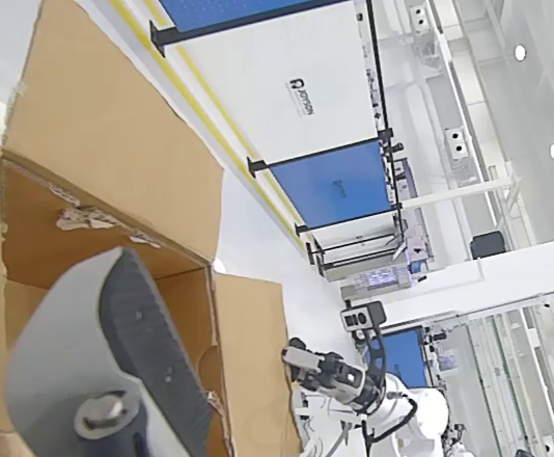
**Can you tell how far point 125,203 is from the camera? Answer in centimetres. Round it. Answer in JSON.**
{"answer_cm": 42}

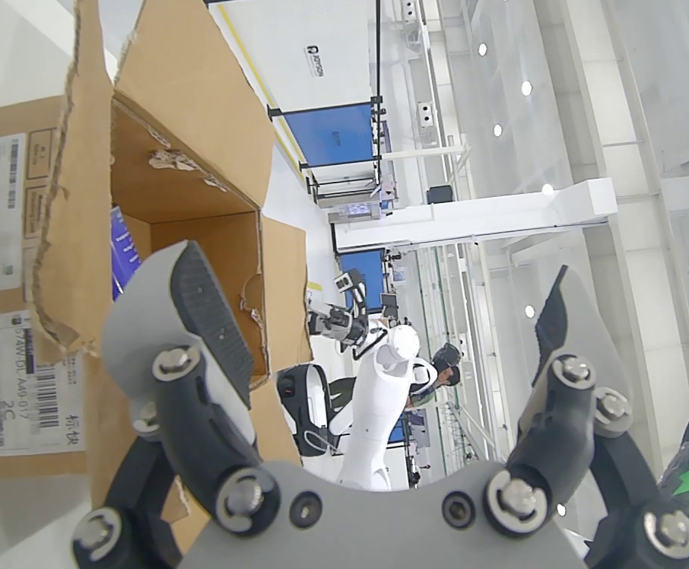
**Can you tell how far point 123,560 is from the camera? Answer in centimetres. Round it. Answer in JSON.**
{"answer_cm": 7}

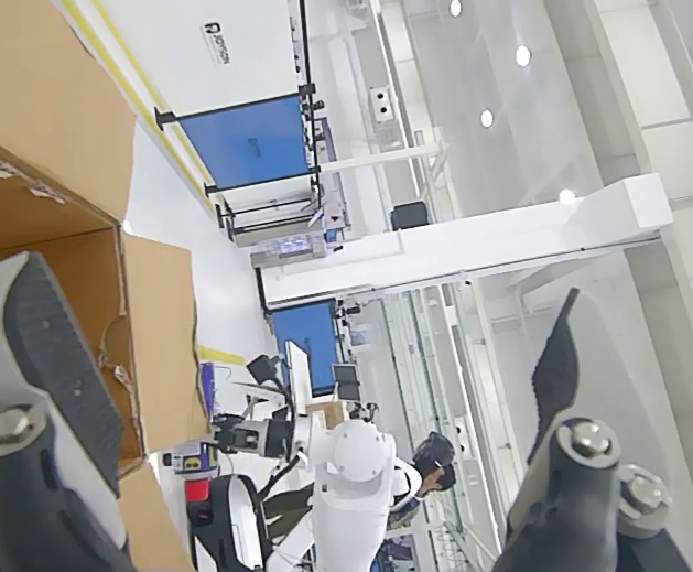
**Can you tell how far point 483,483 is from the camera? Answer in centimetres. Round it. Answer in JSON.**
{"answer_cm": 685}

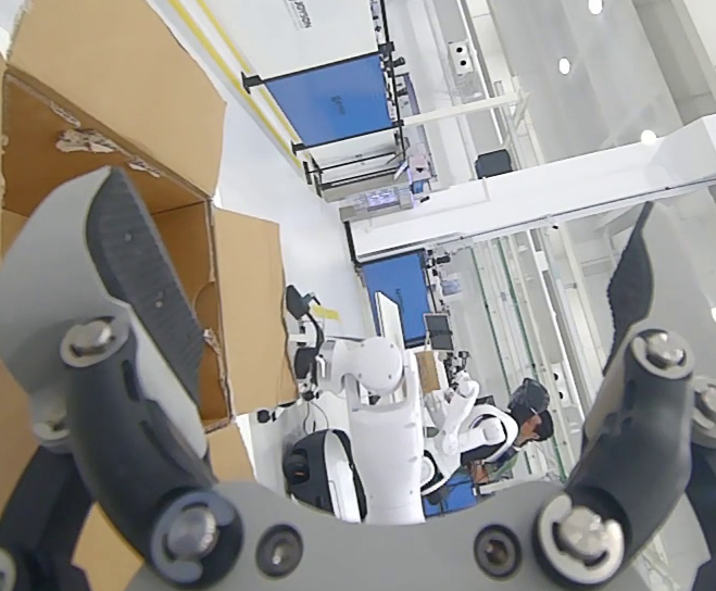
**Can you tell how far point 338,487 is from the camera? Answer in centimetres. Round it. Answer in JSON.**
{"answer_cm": 283}

